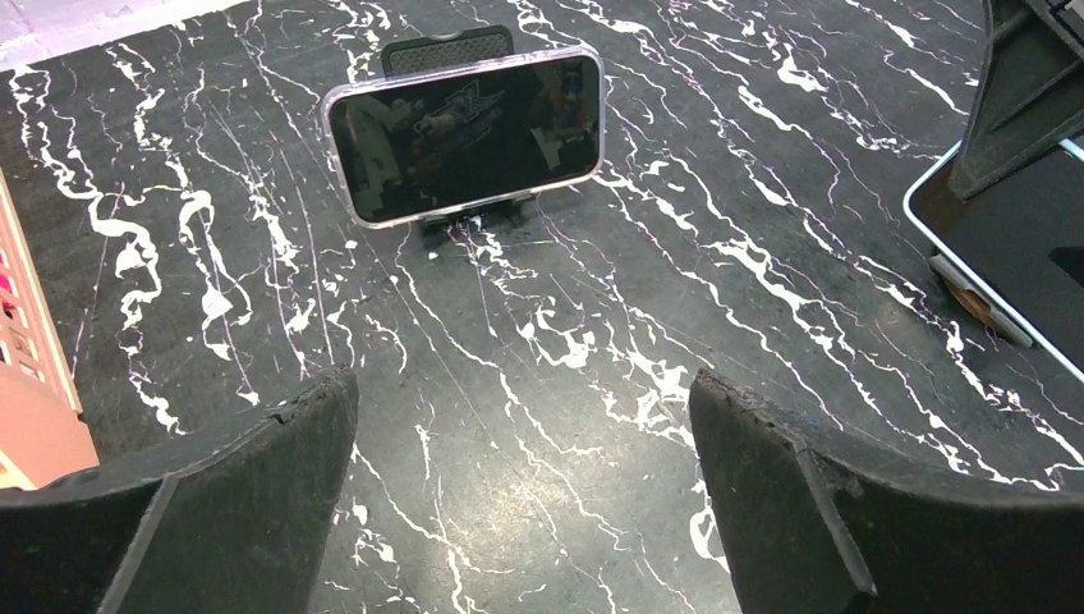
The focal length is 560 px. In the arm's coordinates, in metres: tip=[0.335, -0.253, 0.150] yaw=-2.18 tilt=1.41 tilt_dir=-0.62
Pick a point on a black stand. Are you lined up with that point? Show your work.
Black stand: at (449, 49)
Where the gripper would land if it went straight down: (505, 491)
Gap right in the image ≈ -0.036 m
Gap up in the image ≈ 0.195 m
Image right, in the arm's axes = (cos(yaw), sin(yaw)) = (cos(-2.18), sin(-2.18)) = (-0.572, -0.820)
Image up, in the arm's axes = (-sin(yaw), cos(yaw)) = (0.820, -0.572)
Move = gap right × image right + gap up × image up = -0.036 × (-0.572, -0.820) + 0.195 × (0.820, -0.572) = (0.180, -0.082) m
Target = tip + move = (0.335, -0.253) + (0.180, -0.082) = (0.515, -0.335) m
Length of the move = √(0.180² + (-0.082)²) = 0.198 m
Lined up (within 0.02 m)? 0.198 ≥ 0.02, so no
